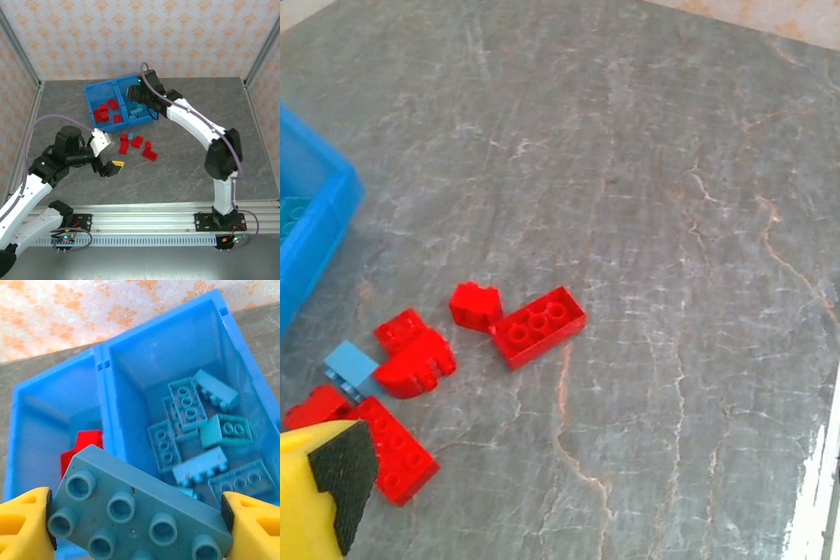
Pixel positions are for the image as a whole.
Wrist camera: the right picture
To grasp the red two-by-four brick at [538, 326], the jaws have to slide left.
The range from the camera to the red two-by-four brick at [538, 326] is 35 centimeters.
